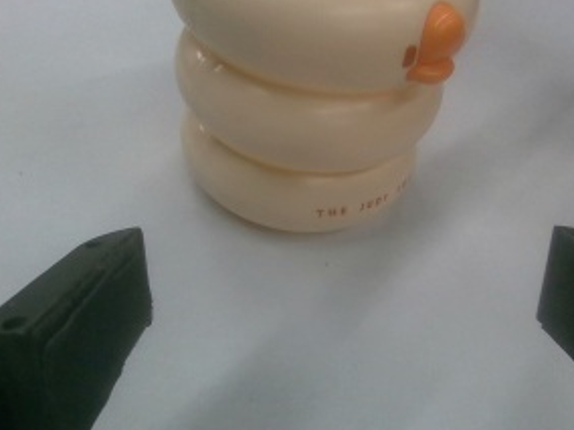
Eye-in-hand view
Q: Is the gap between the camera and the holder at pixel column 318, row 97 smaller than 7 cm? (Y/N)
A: N.
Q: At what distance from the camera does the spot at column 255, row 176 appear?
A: About 15.7 cm from the camera.
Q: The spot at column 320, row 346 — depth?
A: Maybe 15.1 cm.
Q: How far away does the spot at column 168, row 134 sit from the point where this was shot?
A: Looks like 21.6 cm.
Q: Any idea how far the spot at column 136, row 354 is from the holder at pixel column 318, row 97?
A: 10.0 cm or so.
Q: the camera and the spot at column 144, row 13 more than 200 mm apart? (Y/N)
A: Y.
